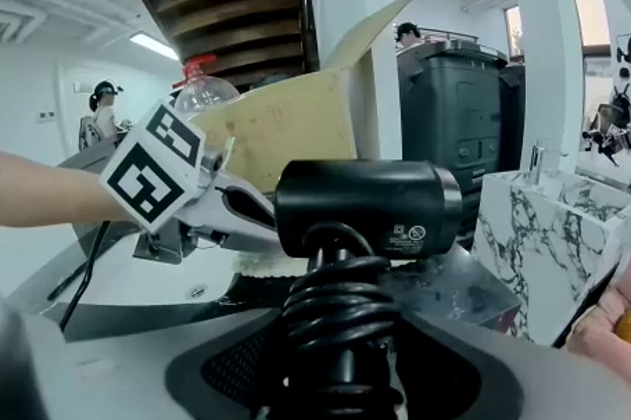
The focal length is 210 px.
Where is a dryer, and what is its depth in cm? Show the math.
Position in the image: (366, 207)
Edges: (275, 207), (462, 211)
Span in the image = √((462 − 275)² + (211 − 207)²) = 187 px
Physical span ≈ 11.8 cm
Distance from the camera = focal length × physical span / span in the image = 210 × 11.8 / 187 = 13.3 cm
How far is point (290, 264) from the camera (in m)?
0.238
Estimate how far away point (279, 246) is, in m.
0.219
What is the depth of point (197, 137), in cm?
16.2
